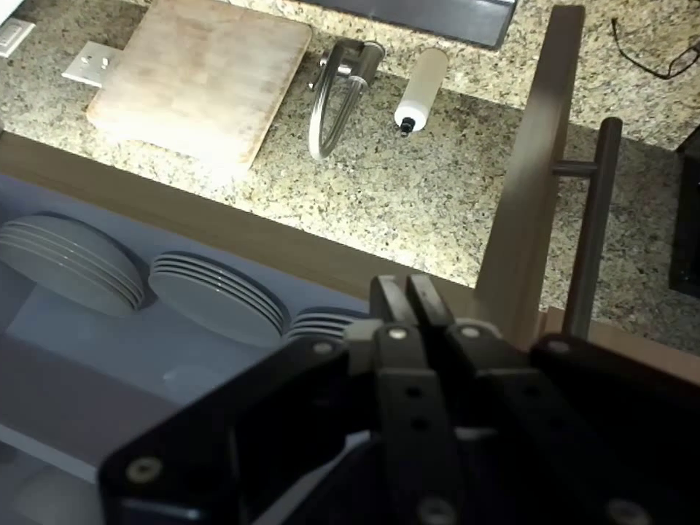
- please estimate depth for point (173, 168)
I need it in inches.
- roughly 42.3 inches
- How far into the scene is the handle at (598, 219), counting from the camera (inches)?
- roughly 12.0 inches
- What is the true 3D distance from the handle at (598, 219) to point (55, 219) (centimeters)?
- roughly 74.0 centimeters
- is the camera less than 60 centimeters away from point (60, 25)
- no
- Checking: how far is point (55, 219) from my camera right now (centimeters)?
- roughly 76.9 centimeters
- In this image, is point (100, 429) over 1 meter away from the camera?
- no
